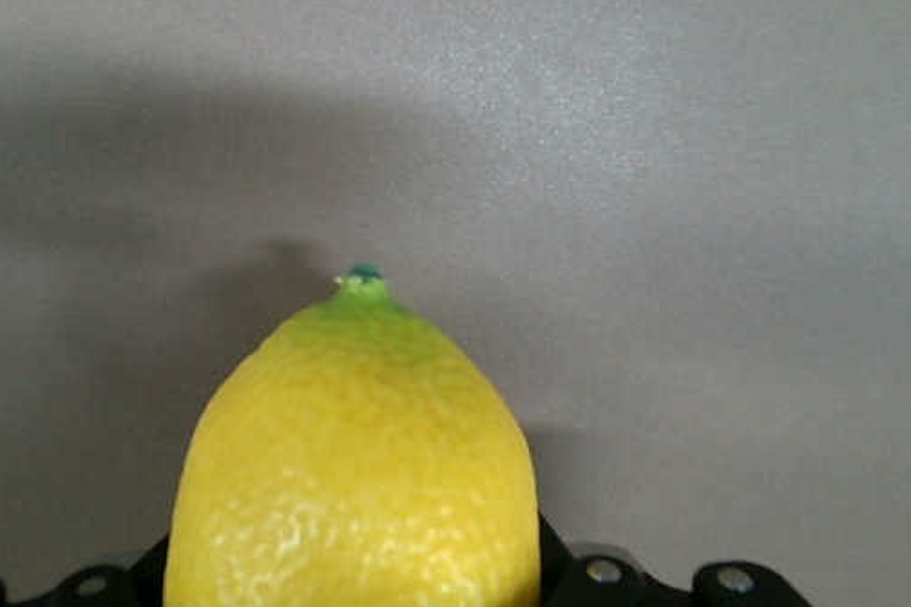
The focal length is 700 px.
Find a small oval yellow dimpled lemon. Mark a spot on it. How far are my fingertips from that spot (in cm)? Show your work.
Where the fingertips would meet: at (371, 497), depth ≈ 16.4 cm
Small oval yellow dimpled lemon: at (354, 524), depth ≈ 8.9 cm
Ahead = object depth - fingertip depth = 8.9 - 16.4 = -7.5 cm
Right of the fingertips ≈ 0.3 cm
Down from the fingertips ≈ -2.4 cm
Straight-line distance = √(ahead² + right² + down²) = √((-7.5)² + 0.3² + (-2.4)²) = 7.9 cm
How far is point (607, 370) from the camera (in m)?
0.163
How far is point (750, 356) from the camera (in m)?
0.166
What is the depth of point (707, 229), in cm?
15.9
